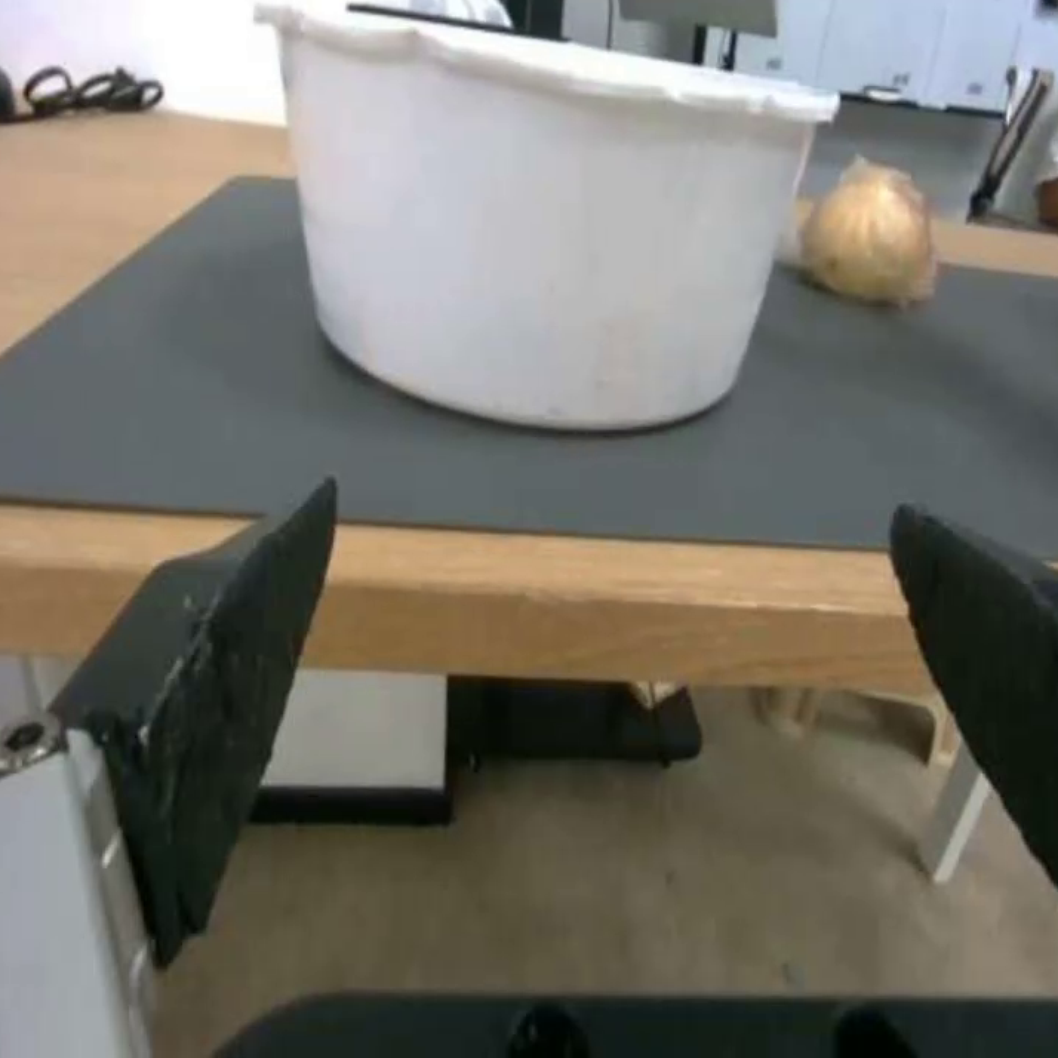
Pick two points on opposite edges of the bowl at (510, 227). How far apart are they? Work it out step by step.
Real span ≈ 18.3 cm
Edges: (297, 189), (769, 274)
Span in pixels = √((769 − 297)² + (274 − 189)²) = 480 px
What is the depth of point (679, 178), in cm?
23.7
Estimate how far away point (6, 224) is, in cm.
39.0
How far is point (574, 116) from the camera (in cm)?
21.8
